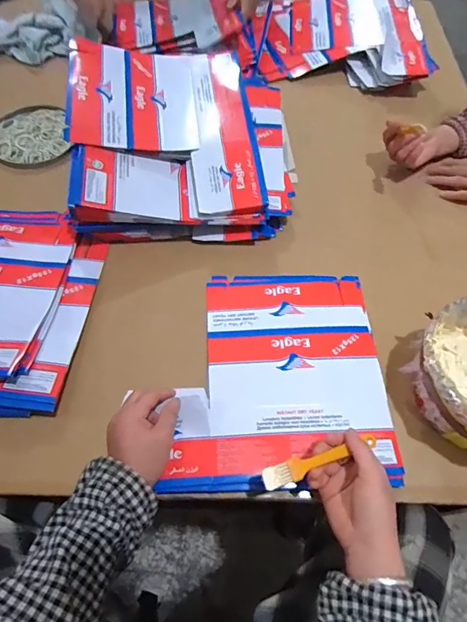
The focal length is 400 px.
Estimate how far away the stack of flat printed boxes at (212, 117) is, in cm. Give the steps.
Edge pixels: (65, 140), (283, 140)
Real size across the line of sight ≈ 37.4 cm
Apparent size = 283 - 65 = 218 px
Distance from the camera = focal length · real size / apparent size = 400 · 37.4 / 218 = 68.6 cm
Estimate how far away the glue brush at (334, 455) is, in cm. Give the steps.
Edge pixels: (262, 482), (375, 439)
Real size across the line of sight ≈ 13.3 cm
Apparent size = √((375 - 262)² + (482 - 439)²) = 121 px
Distance from the camera = focal length · real size / apparent size = 400 · 13.3 / 121 = 44.0 cm
